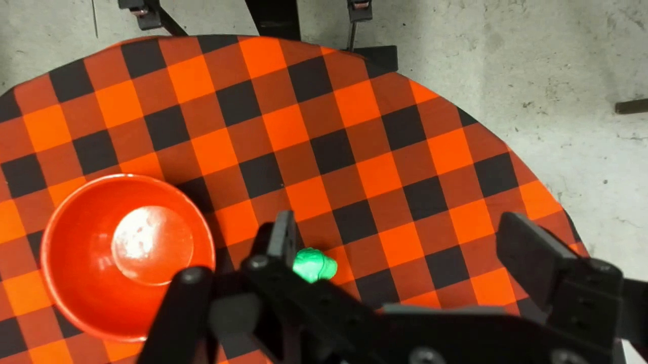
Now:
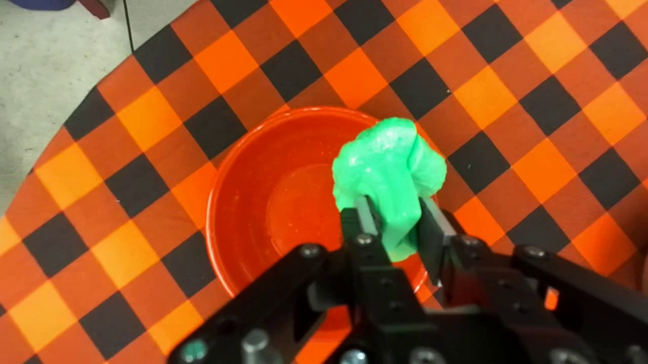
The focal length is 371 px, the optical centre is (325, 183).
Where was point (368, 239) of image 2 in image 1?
on the gripper
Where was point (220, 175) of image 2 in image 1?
[67, 202]
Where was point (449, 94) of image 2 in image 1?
[281, 187]
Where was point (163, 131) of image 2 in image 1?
[55, 141]
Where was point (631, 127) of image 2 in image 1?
[409, 258]
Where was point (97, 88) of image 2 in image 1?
[13, 90]
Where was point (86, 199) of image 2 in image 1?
out of view
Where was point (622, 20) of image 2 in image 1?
[435, 176]
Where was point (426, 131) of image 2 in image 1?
[253, 209]
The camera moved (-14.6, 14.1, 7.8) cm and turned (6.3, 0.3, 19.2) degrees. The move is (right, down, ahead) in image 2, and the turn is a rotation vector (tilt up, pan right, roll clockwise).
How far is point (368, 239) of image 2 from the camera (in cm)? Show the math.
Match in image 1: it moves with the camera, so can't triangulate
Estimated depth ≈ 12.8 cm
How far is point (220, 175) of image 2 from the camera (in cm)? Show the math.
Match in image 1: (67, 202)
Lens distortion: small
With the camera's turn undone = (67, 202) rotated by (-6.3, -0.3, -19.2) degrees = (86, 330)
Shift in y = 330 - 175 = 155 px
Pixels from centre = 330 - 183 = 147 px
Depth = (focal length * move down - pixels from centre * move ahead) / shift = (371 * 14.1 - 147 * 7.8) / 155 = (5231.1 - 1146.6) / 155 = 4084.5 / 155 = 26.4 cm
